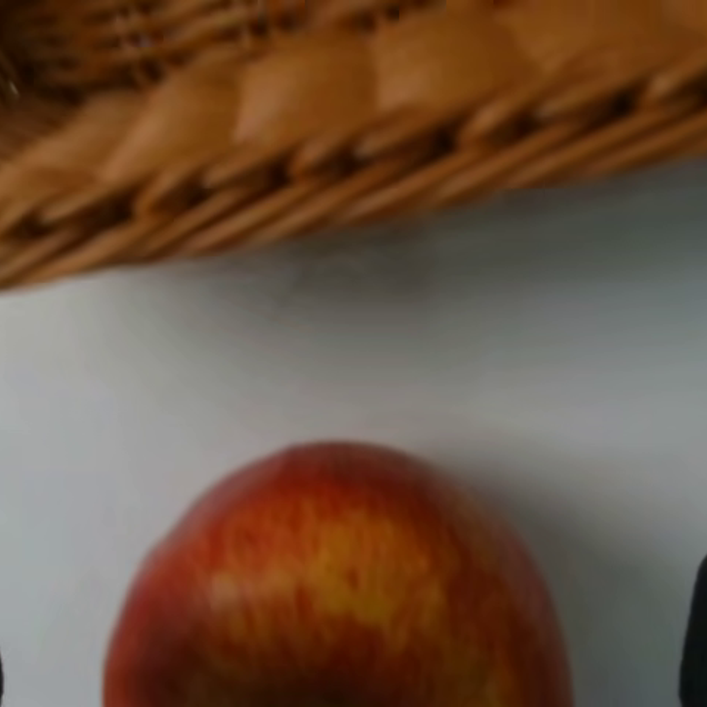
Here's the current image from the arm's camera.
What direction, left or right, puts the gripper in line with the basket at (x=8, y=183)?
left
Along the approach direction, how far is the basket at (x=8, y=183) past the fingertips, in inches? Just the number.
1.8
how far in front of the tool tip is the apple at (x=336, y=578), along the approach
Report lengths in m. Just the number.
0.007
